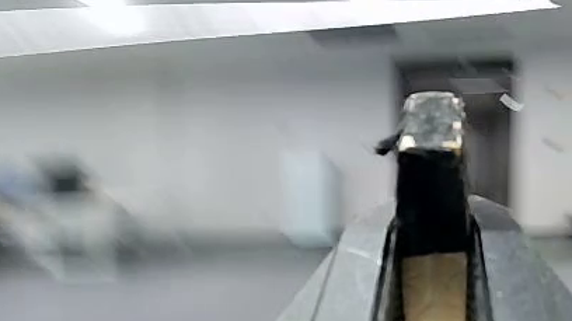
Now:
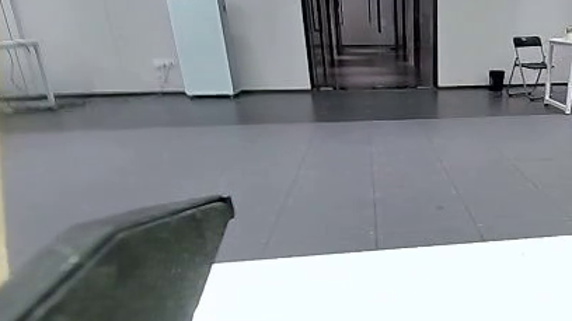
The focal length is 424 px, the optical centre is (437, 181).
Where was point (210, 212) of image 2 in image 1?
on the gripper
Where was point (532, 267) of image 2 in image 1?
out of view
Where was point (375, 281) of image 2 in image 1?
out of view
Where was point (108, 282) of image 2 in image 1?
on the gripper
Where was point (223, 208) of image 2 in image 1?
on the gripper
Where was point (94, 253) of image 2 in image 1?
on the gripper
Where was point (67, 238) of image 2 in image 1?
on the gripper
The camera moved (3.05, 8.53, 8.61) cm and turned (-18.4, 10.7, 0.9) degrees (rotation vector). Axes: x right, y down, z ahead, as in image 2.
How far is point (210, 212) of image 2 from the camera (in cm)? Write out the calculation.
Match in image 1: it moves with the camera, so can't triangulate
Depth: about 9.5 cm
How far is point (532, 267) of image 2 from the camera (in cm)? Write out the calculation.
Match in image 1: out of view, so can't triangulate
Depth: about 42.2 cm
